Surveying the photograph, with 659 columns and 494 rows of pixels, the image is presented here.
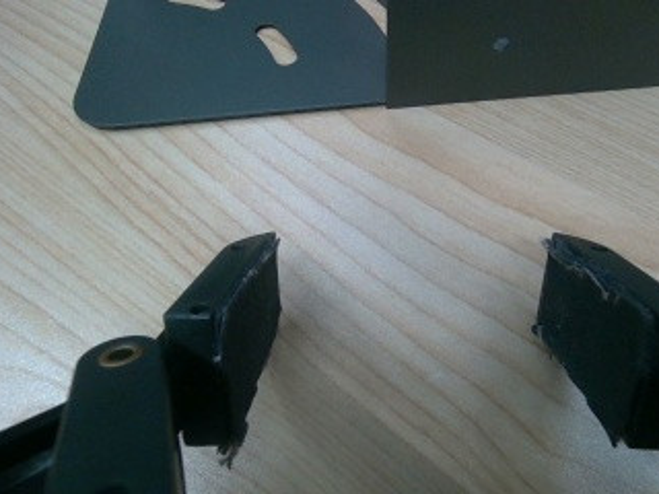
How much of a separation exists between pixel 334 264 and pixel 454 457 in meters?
0.052

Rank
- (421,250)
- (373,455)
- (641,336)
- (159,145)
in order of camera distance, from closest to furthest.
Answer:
1. (641,336)
2. (373,455)
3. (421,250)
4. (159,145)

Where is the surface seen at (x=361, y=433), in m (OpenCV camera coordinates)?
(0.007, 0.040, 0.095)

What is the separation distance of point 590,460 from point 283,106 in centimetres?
12.5

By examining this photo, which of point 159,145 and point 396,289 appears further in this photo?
point 159,145

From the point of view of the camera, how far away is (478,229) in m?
0.116

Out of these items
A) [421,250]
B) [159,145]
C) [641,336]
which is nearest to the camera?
[641,336]

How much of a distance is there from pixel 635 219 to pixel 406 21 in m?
0.080

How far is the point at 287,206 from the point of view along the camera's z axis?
0.414ft

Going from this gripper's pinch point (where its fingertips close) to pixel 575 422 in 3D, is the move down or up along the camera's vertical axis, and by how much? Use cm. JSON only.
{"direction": "down", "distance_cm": 3.1}

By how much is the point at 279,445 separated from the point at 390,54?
4.10 inches

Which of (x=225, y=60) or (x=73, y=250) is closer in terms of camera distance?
(x=73, y=250)

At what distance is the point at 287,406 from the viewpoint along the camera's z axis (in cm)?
9.9

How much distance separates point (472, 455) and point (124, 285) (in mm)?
93

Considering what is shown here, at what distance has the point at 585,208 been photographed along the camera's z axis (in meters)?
0.116

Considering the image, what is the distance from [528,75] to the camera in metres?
0.130

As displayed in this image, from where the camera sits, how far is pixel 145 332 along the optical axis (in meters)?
0.112

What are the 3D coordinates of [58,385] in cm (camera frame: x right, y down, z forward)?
(-6.2, 3.2, 10.7)

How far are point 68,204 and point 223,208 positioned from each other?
0.148 feet

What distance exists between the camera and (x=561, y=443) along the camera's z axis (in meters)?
0.089

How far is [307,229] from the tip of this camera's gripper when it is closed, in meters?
0.028

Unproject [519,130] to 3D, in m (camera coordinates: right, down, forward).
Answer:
(0.058, -0.036, 0.132)

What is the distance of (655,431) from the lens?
57 millimetres

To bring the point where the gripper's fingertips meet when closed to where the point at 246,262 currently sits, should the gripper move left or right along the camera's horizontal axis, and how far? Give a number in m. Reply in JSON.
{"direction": "left", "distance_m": 0.033}

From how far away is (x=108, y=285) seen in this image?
0.392 feet

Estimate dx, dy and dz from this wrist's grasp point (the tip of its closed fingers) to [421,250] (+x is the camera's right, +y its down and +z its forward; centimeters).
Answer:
(0.6, -0.6, 0.4)
